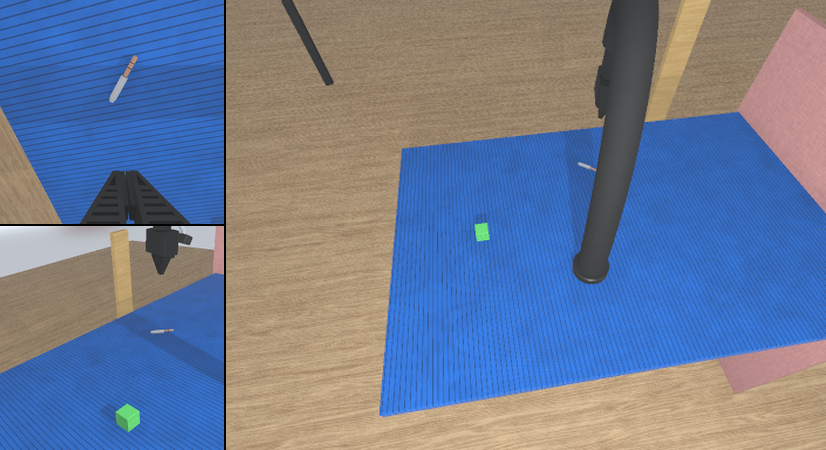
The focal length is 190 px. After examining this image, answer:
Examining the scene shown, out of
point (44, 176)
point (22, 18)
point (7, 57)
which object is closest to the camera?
point (22, 18)

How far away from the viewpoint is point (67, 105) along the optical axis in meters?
0.282

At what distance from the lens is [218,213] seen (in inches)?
15.55

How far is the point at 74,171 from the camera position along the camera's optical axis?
1.125ft

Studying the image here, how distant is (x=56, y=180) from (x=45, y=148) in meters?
0.077

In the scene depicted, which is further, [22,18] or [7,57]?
[7,57]

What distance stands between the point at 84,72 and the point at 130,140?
134 mm

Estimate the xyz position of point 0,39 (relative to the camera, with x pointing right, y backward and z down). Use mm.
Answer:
(-144, -238, -94)

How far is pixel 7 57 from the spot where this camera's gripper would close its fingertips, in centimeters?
23.6

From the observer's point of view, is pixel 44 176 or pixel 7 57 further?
pixel 44 176

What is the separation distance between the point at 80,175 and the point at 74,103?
0.477ft

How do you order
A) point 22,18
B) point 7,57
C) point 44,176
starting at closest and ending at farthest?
point 22,18
point 7,57
point 44,176

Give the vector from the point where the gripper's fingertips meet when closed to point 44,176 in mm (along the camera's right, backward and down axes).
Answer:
(-133, -251, 86)

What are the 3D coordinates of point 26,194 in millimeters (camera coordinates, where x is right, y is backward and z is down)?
(-746, -1622, 721)

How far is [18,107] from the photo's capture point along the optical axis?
283 millimetres

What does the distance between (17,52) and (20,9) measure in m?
0.051

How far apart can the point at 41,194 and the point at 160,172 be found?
1.582 metres

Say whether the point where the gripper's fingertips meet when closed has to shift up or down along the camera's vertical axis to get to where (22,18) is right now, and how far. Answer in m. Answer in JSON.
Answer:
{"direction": "up", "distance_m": 0.149}

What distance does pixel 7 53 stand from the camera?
247 millimetres

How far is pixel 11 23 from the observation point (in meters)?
0.230

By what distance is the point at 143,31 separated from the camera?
9.30 inches

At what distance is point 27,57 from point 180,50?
0.202 metres

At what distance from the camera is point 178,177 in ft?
1.146

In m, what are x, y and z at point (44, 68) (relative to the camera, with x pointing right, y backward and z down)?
(-0.093, -0.256, -0.060)

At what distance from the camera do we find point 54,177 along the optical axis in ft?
1.148
